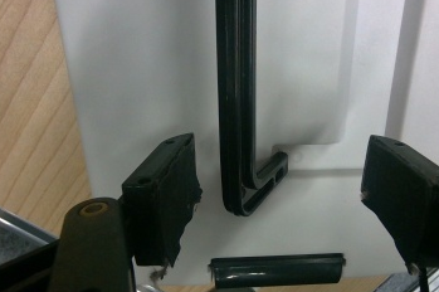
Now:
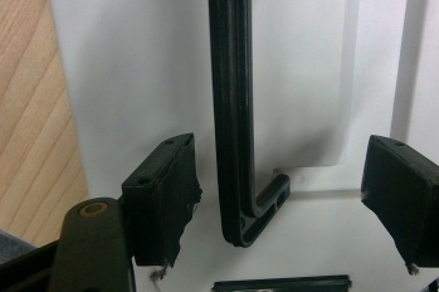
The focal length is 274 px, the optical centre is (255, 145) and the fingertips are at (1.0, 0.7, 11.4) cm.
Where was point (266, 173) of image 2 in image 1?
[265, 150]
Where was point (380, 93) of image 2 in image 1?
[377, 85]
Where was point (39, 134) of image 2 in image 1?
[36, 108]
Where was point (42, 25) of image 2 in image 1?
out of view
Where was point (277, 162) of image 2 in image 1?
[276, 141]
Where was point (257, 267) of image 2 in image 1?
[254, 243]
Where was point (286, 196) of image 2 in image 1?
[284, 173]
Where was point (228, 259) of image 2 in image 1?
[227, 234]
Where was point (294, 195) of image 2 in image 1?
[292, 173]
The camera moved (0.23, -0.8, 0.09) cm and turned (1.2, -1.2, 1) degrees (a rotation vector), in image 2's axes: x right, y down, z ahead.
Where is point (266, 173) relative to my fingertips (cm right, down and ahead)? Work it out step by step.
Same point in image 1: (265, 150)
Lens distortion: small
With the camera's turn undone = (265, 150) rotated by (-1.2, 1.2, -1) degrees = (271, 156)
Parallax in y = 156 - 173 = -17 px
Pixels from centre = 156 - 145 = 11 px
Depth = (focal length * move down - pixels from centre * move ahead) / parallax = (274 * (-0.8) - 11 * 0.09) / (-17) = (-219.2 - 0.99) / (-17) = -220.19 / (-17) = 13.0 cm
Right of the camera = (x - centre x) * depth / focal length = (266 - 255) * 13.0 / 274 = 0.5 cm
Down from the camera = (y - centre y) * depth / focal length = (173 - 145) * 13.0 / 274 = 1.3 cm
From the fingertips = (right, down, depth) - fingertips = (0.5, 1.3, 13.0) - (1.0, 0.7, 11.4) = (-0.5, 0.6, 1.6) cm
Between the fingers? maybe
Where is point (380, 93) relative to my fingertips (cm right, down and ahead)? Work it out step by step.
Same point in image 1: (377, 85)
Lens distortion: small
With the camera's turn undone = (377, 85) rotated by (-1.2, 1.2, -1) degrees = (382, 88)
Parallax in y = 88 - 93 = -5 px, too small to triangulate
Depth ≈ 12.8 cm
Right of the camera = (x - centre x) * depth / focal length = (380 - 255) * 12.8 / 274 = 5.8 cm
Down from the camera = (y - centre y) * depth / focal length = (93 - 145) * 12.8 / 274 = -2.4 cm
From the fingertips = (right, down, depth) - fingertips = (5.8, -2.4, 12.8) - (1.0, 0.7, 11.4) = (4.8, -3.1, 1.4) cm
Between the fingers? no
